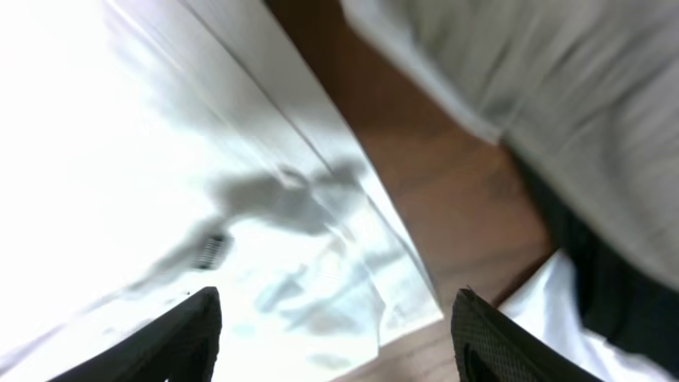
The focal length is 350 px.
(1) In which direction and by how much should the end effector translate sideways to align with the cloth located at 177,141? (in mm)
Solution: left by 83 mm
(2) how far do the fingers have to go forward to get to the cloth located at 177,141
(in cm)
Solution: 10.1 cm
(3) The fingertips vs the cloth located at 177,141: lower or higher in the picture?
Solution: lower
